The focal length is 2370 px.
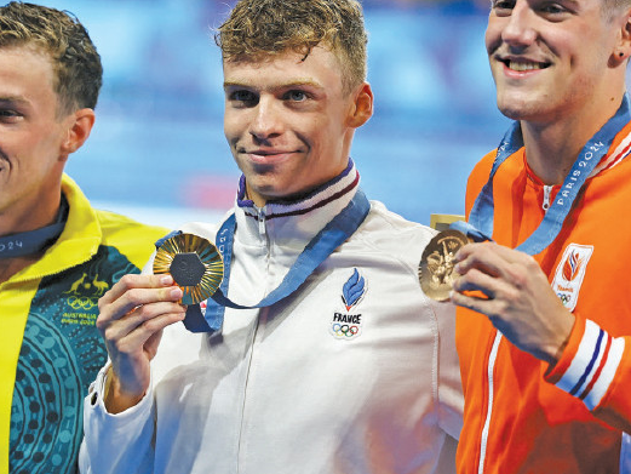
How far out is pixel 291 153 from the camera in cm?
460

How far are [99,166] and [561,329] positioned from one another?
16439 millimetres

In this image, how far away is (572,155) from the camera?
4.32m

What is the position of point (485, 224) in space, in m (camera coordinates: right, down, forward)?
(0.32, -0.02, 4.51)

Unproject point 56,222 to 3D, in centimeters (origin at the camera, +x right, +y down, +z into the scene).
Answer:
(-63, -4, 574)

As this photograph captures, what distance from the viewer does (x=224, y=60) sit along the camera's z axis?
474 centimetres

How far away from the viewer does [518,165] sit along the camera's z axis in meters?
4.67

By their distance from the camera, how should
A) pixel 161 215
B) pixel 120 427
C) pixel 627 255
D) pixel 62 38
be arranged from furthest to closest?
1. pixel 161 215
2. pixel 62 38
3. pixel 120 427
4. pixel 627 255

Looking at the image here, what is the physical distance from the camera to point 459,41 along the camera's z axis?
19.7 m

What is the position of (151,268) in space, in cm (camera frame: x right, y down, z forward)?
(-33, 6, 479)

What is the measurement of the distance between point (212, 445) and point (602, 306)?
1.01m

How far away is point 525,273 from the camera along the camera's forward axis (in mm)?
3627

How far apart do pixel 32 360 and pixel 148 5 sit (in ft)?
53.6

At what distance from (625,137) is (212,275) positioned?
33.6 inches

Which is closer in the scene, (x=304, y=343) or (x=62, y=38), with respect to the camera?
(x=304, y=343)

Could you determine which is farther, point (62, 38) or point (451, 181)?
point (451, 181)

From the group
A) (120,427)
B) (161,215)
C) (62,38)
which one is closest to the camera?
(120,427)

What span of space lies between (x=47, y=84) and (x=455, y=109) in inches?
571

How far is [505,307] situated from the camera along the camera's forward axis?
362 cm

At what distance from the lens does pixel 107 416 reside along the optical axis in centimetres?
467

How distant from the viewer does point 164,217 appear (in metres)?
17.1

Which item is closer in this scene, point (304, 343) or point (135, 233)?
point (304, 343)

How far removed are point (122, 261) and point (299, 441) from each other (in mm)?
1250
